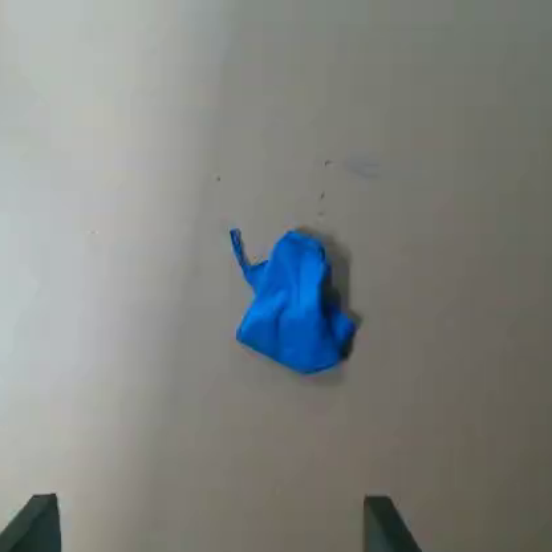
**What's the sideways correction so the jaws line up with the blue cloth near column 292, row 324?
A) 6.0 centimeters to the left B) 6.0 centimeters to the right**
B

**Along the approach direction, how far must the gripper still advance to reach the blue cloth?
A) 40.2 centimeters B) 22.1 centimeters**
A

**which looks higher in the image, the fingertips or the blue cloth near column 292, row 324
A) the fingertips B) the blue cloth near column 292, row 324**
B

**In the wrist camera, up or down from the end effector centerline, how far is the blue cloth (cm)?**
0.4 centimeters up

